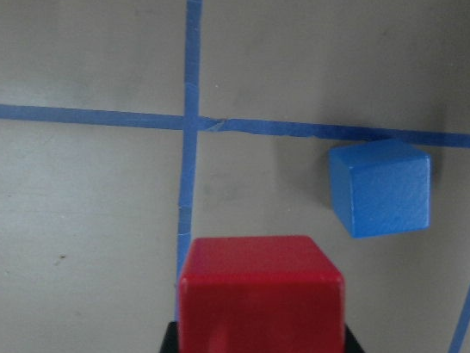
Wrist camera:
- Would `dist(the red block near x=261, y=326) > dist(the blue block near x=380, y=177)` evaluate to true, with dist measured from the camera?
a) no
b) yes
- a
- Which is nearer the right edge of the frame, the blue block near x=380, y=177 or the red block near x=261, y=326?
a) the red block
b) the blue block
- b
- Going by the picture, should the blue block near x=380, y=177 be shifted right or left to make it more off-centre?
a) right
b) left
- a
